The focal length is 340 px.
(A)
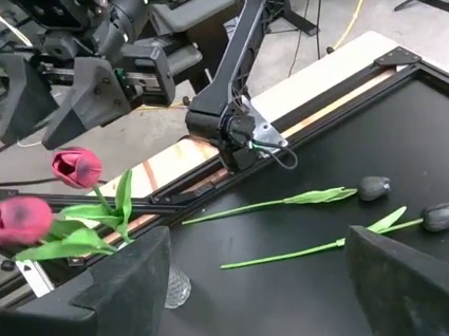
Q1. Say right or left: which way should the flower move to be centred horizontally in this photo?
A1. right

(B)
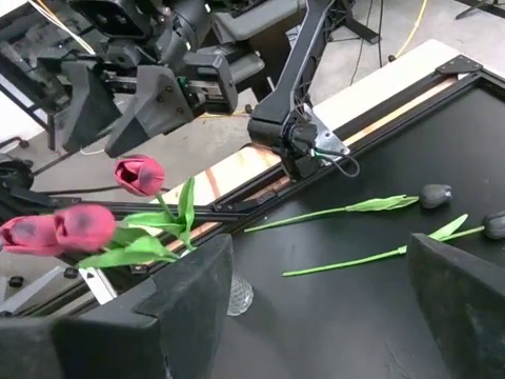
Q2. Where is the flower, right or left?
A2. left

